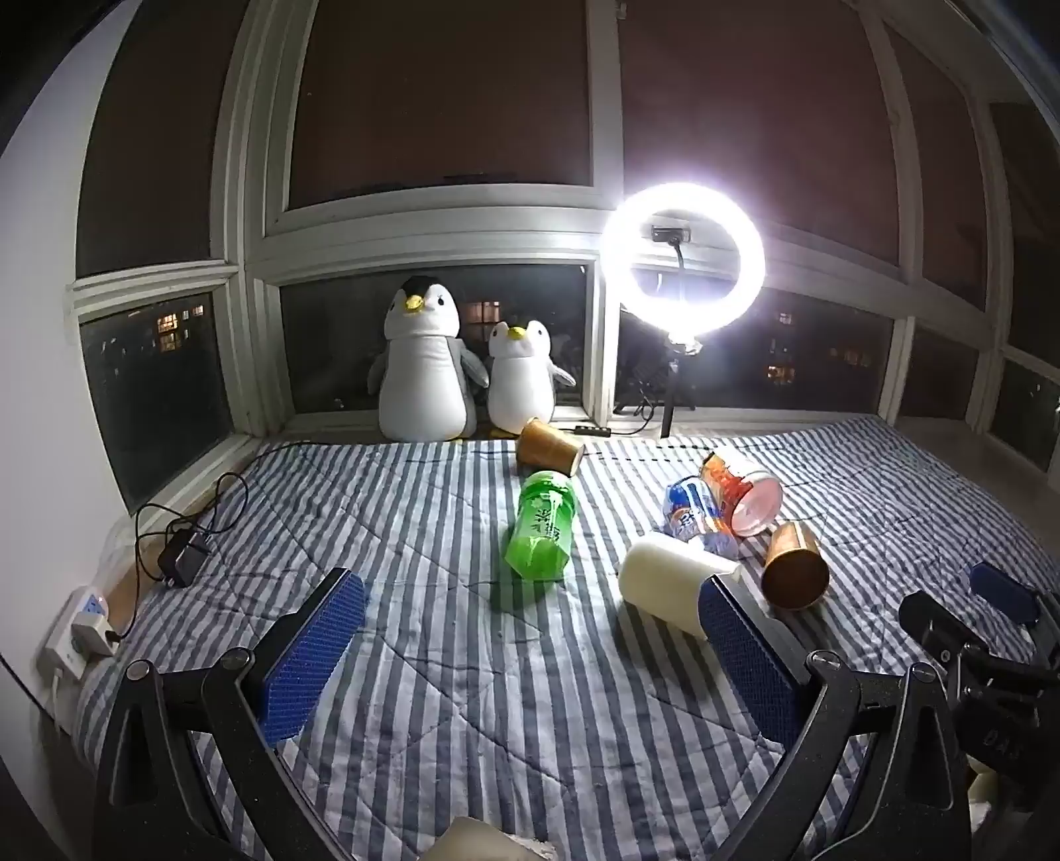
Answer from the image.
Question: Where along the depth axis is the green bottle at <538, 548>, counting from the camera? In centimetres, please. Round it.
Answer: 38cm

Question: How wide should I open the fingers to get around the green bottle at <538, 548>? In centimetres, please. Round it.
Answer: 6cm

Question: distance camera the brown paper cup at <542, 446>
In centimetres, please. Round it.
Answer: 57cm

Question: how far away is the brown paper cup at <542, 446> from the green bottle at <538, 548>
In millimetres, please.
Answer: 220mm

